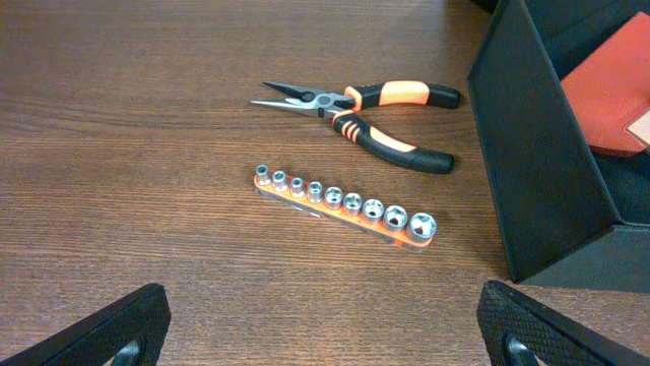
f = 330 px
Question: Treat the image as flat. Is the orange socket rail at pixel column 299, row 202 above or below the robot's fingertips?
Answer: Above

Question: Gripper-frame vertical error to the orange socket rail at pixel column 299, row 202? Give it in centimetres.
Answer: Down 3.5 cm

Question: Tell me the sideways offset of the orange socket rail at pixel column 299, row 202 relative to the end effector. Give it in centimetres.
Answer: Left 1.7 cm

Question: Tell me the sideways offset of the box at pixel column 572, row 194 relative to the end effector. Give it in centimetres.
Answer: Right 10.8 cm

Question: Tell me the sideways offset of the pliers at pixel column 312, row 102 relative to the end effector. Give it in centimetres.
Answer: Left 1.0 cm

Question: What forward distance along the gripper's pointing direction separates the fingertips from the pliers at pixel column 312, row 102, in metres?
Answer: About 0.194 m

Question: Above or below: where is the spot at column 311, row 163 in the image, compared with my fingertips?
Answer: Above

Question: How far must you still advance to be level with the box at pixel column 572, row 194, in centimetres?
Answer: About 5.5 cm

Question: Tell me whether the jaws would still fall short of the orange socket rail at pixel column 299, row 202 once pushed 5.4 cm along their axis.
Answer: Yes

